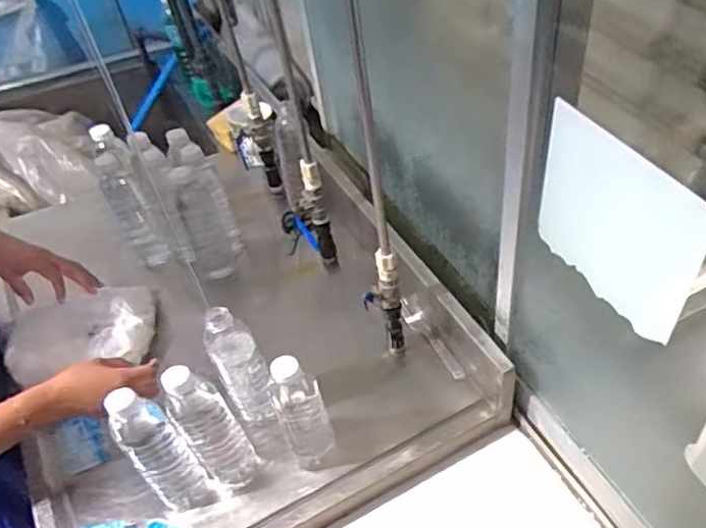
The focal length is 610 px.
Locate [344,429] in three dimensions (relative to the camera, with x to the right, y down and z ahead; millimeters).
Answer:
(-11, 240, 861)

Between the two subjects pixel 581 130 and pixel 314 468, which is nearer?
pixel 581 130

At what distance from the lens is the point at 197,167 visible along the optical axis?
3.373 ft

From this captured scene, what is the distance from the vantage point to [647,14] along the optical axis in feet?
2.378

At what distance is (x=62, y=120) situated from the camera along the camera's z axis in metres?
1.598

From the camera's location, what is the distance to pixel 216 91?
150.1 cm

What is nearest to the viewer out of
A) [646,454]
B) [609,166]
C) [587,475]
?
[609,166]

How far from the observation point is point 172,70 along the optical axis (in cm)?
160.3

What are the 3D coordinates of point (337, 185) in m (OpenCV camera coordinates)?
(-0.021, -0.136, 1.148)

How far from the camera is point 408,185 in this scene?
1.072 meters

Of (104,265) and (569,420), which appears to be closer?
(569,420)

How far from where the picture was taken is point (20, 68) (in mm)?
1732

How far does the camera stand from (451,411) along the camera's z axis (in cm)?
83.9

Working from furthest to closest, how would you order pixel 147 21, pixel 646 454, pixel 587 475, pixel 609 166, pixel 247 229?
pixel 147 21, pixel 247 229, pixel 646 454, pixel 587 475, pixel 609 166

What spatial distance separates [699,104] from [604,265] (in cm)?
27.4

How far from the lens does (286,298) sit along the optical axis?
4.150 ft

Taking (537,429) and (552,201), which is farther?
(537,429)

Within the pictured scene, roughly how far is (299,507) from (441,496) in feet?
0.729

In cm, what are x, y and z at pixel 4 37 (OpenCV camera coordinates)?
(-78.6, -50.6, 165.7)

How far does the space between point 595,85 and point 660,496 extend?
2.013ft

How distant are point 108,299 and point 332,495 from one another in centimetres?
49.8

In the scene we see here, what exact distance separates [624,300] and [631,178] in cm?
12.4

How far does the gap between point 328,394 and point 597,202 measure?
52.4 cm
